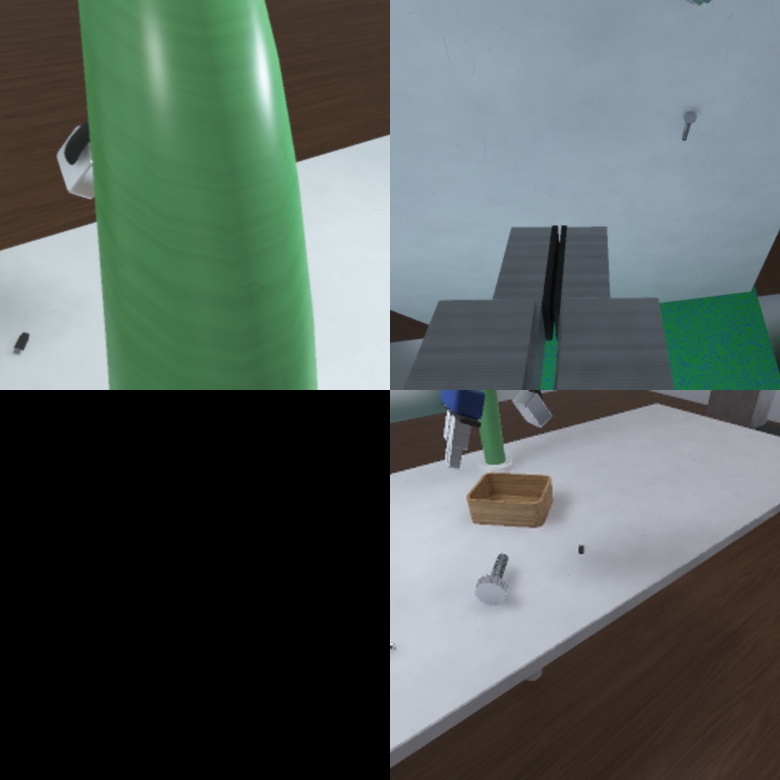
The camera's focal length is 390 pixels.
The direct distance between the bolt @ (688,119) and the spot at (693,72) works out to 5 cm.
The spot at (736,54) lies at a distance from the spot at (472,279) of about 55 cm.
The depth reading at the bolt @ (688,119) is 34 cm.
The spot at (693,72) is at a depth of 31 cm.
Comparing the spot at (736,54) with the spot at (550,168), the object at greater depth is the spot at (550,168).
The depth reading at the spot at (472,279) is 68 cm.
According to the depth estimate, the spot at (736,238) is 59 cm from the camera.
